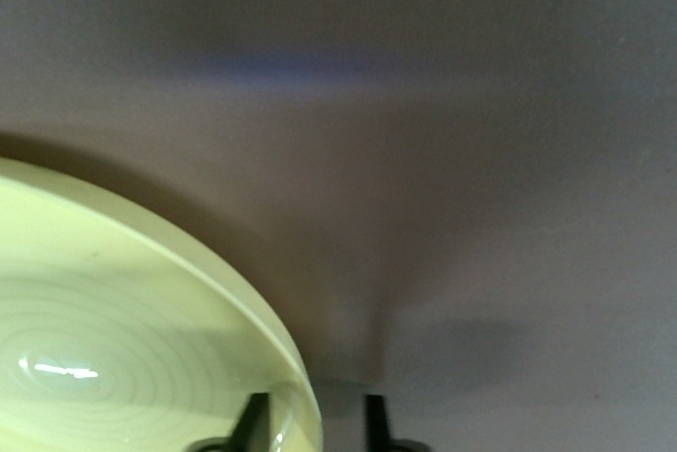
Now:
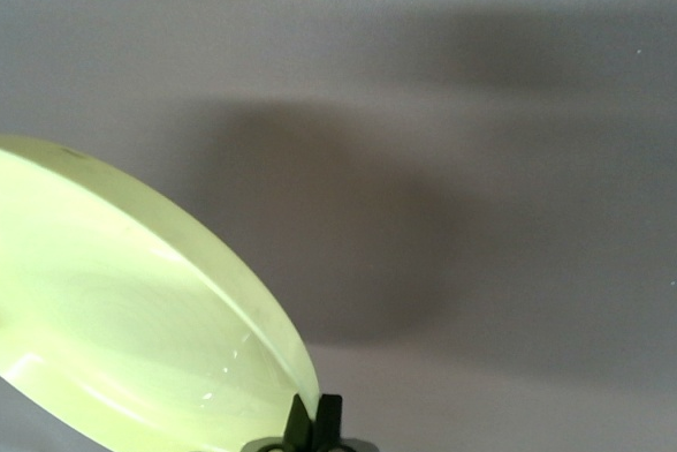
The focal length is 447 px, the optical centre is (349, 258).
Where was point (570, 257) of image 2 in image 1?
[481, 261]
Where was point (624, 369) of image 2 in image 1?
[598, 428]
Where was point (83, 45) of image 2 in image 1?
out of view
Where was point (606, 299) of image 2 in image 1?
[560, 327]
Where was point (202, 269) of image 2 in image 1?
moved
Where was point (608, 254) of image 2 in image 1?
[559, 244]
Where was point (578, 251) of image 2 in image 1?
[496, 247]
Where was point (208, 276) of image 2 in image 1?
moved
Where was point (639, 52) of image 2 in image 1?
out of view
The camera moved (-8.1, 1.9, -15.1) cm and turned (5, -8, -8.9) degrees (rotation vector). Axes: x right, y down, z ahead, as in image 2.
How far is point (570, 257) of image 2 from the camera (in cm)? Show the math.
Match in image 1: (481, 261)
Lens distortion: small
Corrected for the turn = (481, 261) rotated by (-5, 8, 8.9) degrees = (548, 328)
Parallax in y = 328 − 257 = 71 px
Pixels from centre = 328 − 258 = 70 px
Depth = (focal length × move down − pixels from centre × move ahead) / parallax = (447 × 1.9 − 70 × (-15.1)) / 71 = (849.3 − (-1057)) / 71 = 1906.3 / 71 = 26.8 cm
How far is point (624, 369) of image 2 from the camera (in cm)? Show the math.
Match in image 1: (598, 428)
Lens distortion: small
Corrected for the turn = (598, 428) rotated by (-5, 8, 8.9) degrees = (663, 540)
Parallax in y = 540 − 369 = 171 px
Pixels from centre = 540 − 258 = 282 px
Depth = (focal length × move down − pixels from centre × move ahead) / parallax = (447 × 1.9 − 282 × (-15.1)) / 171 = (849.3 − (-4258.2)) / 171 = 5107.5 / 171 = 29.9 cm
